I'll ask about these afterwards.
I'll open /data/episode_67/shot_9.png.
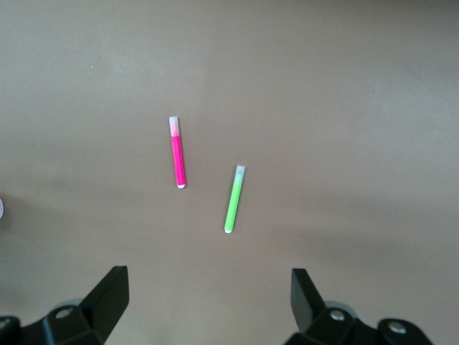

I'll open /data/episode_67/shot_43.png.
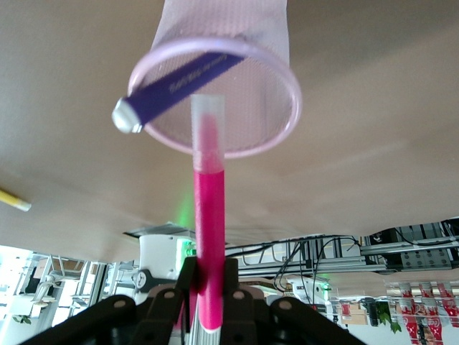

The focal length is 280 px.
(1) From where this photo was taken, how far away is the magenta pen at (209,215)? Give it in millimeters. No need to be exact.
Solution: Approximately 131 mm.
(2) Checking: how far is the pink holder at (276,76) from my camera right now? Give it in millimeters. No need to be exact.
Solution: I'd estimate 126 mm.
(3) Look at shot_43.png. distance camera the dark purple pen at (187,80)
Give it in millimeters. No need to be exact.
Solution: 143 mm.
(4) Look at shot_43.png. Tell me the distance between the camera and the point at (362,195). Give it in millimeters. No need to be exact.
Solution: That's 451 mm.
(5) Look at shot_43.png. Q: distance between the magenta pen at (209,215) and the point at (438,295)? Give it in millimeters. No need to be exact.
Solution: roughly 1599 mm
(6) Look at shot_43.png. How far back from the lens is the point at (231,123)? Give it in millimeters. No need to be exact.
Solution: Around 184 mm.
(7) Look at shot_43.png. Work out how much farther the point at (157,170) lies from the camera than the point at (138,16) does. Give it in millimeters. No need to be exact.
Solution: Estimated 215 mm.
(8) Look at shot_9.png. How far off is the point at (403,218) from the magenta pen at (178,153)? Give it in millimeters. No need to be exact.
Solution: Roughly 437 mm in a straight line.
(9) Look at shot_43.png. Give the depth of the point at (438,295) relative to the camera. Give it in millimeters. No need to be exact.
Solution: Maybe 1277 mm.
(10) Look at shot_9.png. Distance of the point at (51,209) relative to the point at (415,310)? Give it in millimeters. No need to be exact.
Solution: The distance is about 763 mm.
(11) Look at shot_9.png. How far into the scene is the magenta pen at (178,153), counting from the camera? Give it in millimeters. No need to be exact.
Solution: 514 mm.
